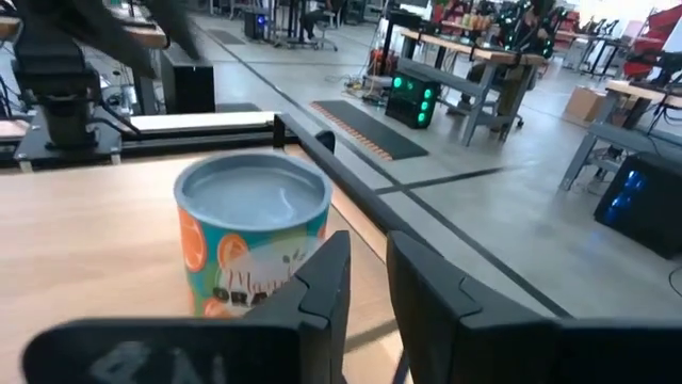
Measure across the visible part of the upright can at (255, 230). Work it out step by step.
Physical size: about 5.7 cm
Edge pixels: (180, 241), (326, 220)
Apparent size = sqrt((326 - 180)^2 + (241 - 220)^2) = 148 px
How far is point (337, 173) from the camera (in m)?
0.241
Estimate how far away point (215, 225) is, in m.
0.121
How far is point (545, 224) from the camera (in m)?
2.381
